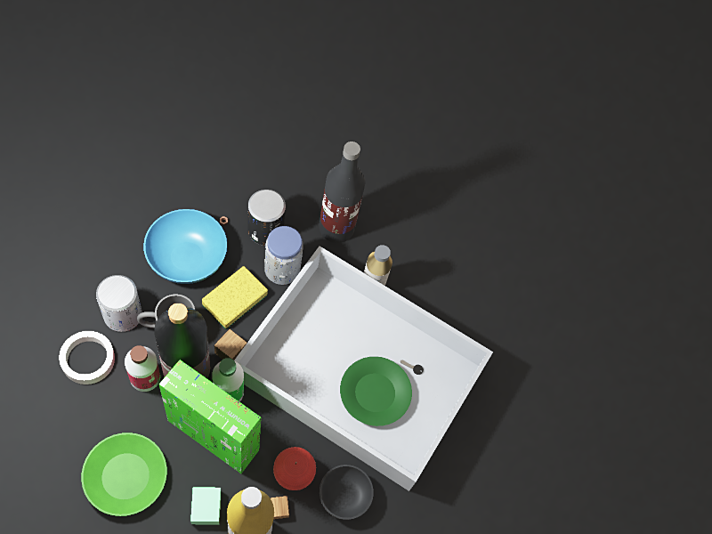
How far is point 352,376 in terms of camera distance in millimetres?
1800

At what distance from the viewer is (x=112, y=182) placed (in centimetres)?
194.5

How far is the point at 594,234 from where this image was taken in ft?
6.628

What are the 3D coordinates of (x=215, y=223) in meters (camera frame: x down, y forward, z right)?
(-0.087, 1.873, -0.283)

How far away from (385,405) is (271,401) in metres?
0.219

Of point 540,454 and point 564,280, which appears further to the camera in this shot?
point 564,280

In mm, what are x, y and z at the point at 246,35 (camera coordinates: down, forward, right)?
(-538, 2153, -255)

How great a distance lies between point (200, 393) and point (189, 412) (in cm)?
5.0

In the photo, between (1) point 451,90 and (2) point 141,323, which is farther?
(1) point 451,90

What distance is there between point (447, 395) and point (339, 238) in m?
0.392

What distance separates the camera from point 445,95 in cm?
214.0

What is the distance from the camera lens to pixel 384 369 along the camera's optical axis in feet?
5.957

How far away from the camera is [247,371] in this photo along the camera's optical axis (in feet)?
5.636

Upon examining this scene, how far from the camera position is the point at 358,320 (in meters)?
1.866

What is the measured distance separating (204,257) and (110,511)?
1.741 ft

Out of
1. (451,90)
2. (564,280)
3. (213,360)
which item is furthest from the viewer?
(451,90)

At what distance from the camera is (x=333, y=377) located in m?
1.807
